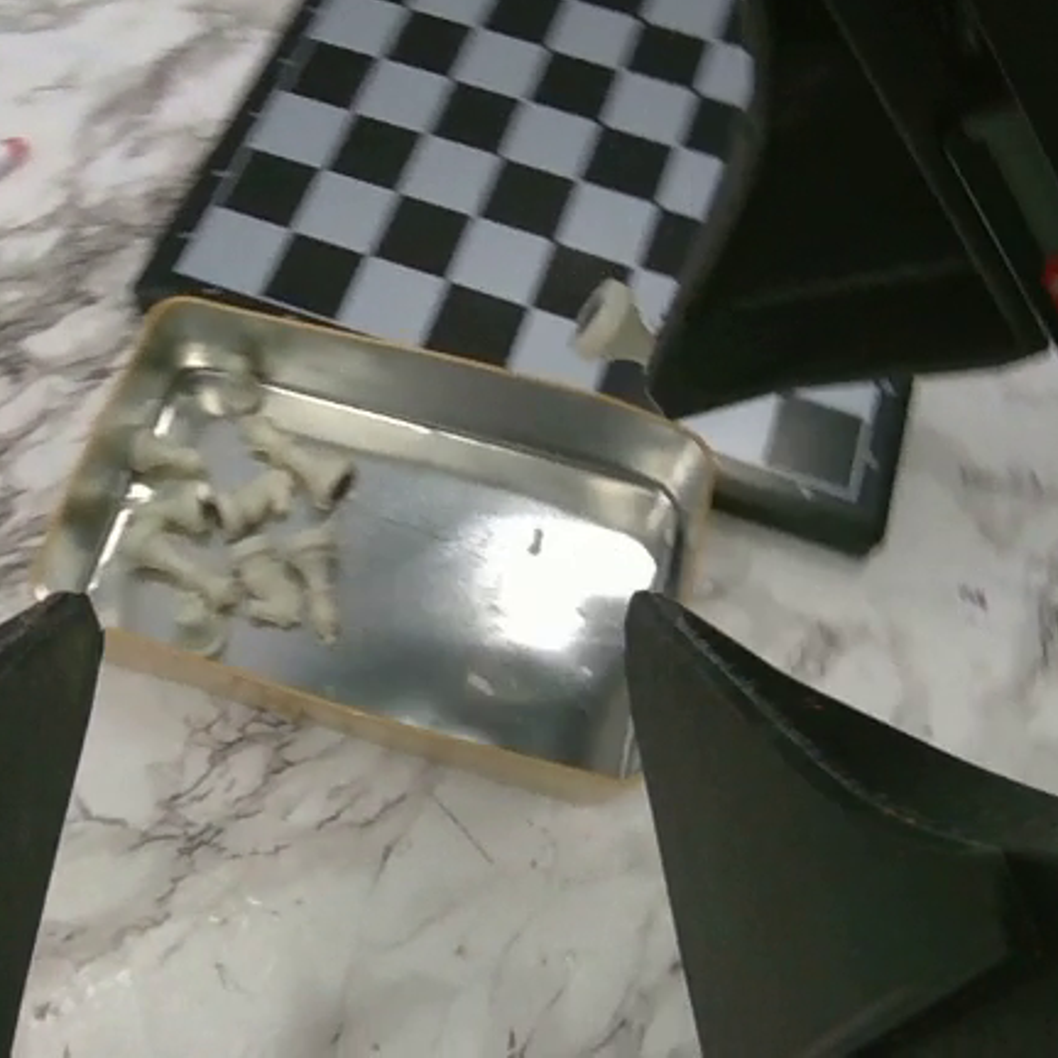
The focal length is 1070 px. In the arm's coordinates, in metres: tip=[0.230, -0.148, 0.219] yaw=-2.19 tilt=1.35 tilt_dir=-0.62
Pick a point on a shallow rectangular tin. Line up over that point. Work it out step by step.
Shallow rectangular tin: at (525, 508)
Spot straight below the gripper: (377, 842)
Error right in the image ≈ 0.052 m
Error up in the image ≈ 0.112 m
Image right, in the arm's axes = (cos(yaw), sin(yaw)) = (cos(-2.19), sin(-2.19)) = (-0.580, -0.814)
Image up, in the arm's axes = (-sin(yaw), cos(yaw)) = (0.814, -0.580)
Move = error right · image right + error up · image up = 0.052 · (-0.580, -0.814) + 0.112 · (0.814, -0.580) = (0.061, -0.107) m
Target = tip + move = (0.230, -0.148) + (0.061, -0.107) = (0.291, -0.255) m
Length of the move = √(0.061² + (-0.107)²) = 0.123 m
Lined up before the move (within 0.02 m)? 0.123 ≥ 0.02, so no
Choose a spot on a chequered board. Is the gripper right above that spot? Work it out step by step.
Chequered board: at (466, 165)
Spot straight below the gripper: (377, 842)
Error right in the image ≈ 0.034 m
Error up in the image ≈ 0.252 m
Image right, in the arm's axes = (cos(yaw), sin(yaw)) = (cos(-2.19), sin(-2.19)) = (-0.580, -0.814)
Image up, in the arm's axes = (-sin(yaw), cos(yaw)) = (0.814, -0.580)
Move = error right · image right + error up · image up = 0.034 · (-0.580, -0.814) + 0.252 · (0.814, -0.580) = (0.185, -0.174) m
Target = tip + move = (0.230, -0.148) + (0.185, -0.174) = (0.415, -0.322) m
Length of the move = √(0.185² + (-0.174)²) = 0.254 m
Lined up (within 0.02 m)? 0.254 ≥ 0.02, so no
